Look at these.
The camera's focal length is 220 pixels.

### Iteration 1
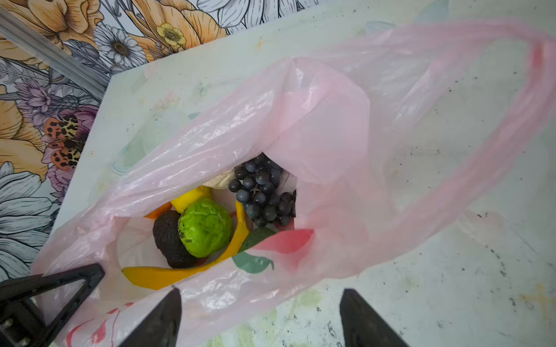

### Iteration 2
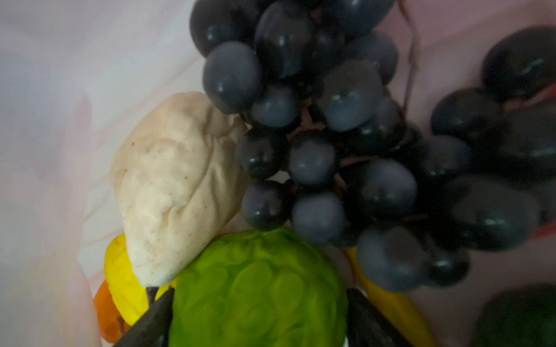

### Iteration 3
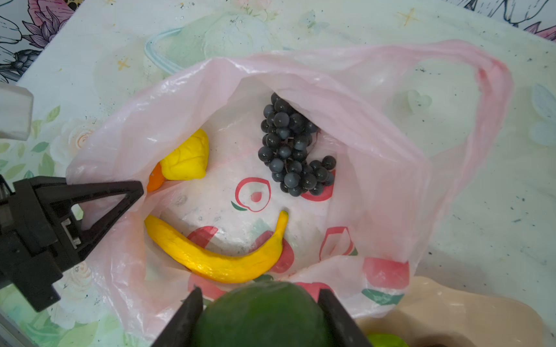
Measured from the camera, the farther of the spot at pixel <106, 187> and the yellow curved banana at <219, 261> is the yellow curved banana at <219, 261>.
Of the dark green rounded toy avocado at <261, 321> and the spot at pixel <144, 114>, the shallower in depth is the dark green rounded toy avocado at <261, 321>.
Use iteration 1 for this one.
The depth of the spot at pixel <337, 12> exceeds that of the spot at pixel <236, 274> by 22.1 centimetres.
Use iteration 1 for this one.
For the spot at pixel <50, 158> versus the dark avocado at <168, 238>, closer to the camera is the dark avocado at <168, 238>.
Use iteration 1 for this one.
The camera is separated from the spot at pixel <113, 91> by 60.0 centimetres.
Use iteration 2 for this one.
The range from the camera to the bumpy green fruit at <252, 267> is 7.8 centimetres.
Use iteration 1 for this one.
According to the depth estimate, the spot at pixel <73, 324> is 18.6 centimetres from the camera.
